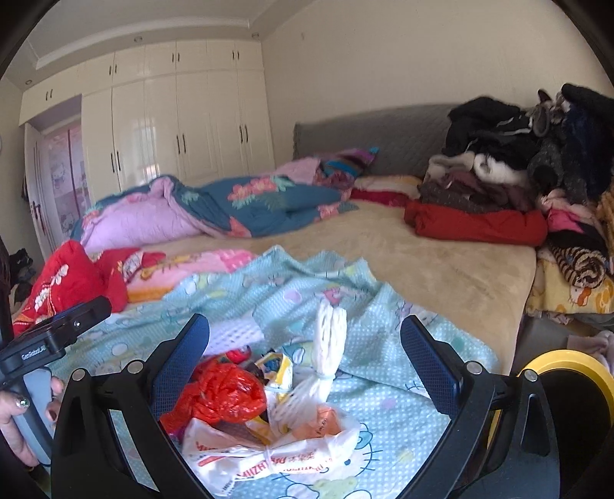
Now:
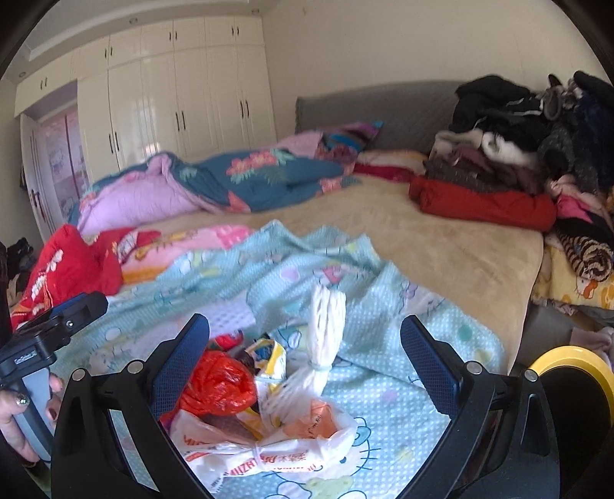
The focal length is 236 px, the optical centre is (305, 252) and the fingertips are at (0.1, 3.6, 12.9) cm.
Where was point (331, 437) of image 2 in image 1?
[338, 434]
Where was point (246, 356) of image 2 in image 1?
[255, 368]
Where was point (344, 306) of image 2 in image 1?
[345, 322]
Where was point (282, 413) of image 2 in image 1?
[289, 420]
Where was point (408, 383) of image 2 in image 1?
[405, 391]
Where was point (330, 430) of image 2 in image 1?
[336, 430]
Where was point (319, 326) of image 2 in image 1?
[324, 339]
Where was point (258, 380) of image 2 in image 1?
[268, 390]
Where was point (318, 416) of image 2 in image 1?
[324, 420]
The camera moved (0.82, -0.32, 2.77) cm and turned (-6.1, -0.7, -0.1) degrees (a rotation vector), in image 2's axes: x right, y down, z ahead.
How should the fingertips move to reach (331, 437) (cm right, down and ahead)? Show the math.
In image 1: (338, 434)
Lens distortion: noticeable, but triangulation still works here
Without the rotation = (338, 434) rotated by (6.1, 0.7, 0.1) degrees = (338, 397)
Shift in y = 397 − 437 = -40 px
Pixels from centre = 397 − 252 = 145 px
Depth = (focal length × move down − pixels from centre × move ahead) ÷ shift = (236 × (-0.32) − 145 × 2.77) ÷ (-40) = (-75.52 − 401.65) ÷ (-40) = -477.17 ÷ (-40) = 11.9 cm
Right of the camera ≈ 1.7 cm
Down from the camera ≈ 12.2 cm
Offset = (right, down, depth) − fingertips = (1.7, 12.2, 11.9) − (0.1, 3.6, 12.9) = (1.6, 8.6, -1.0) cm
If I closed now, would that point be between the fingertips? no
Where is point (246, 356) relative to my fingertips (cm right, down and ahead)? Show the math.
In image 1: (255, 368)
Lens distortion: too large to triangulate
Estimated depth ≈ 22.9 cm
Right of the camera ≈ -6.3 cm
Down from the camera ≈ 11.1 cm
Offset = (right, down, depth) − fingertips = (-6.3, 11.1, 22.9) − (0.1, 3.6, 12.9) = (-6.4, 7.5, 10.0) cm
If I closed now, would that point be between the fingertips? no
